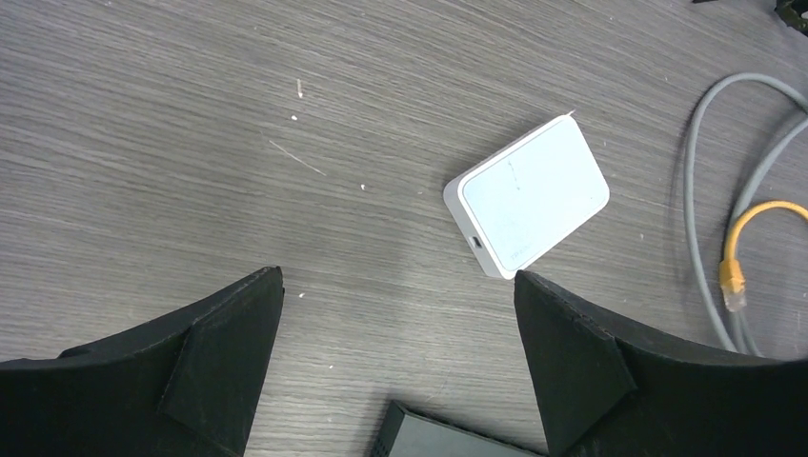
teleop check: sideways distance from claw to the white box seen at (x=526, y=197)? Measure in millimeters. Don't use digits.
eighty millimetres right
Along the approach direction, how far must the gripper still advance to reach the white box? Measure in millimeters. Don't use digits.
one hundred one millimetres
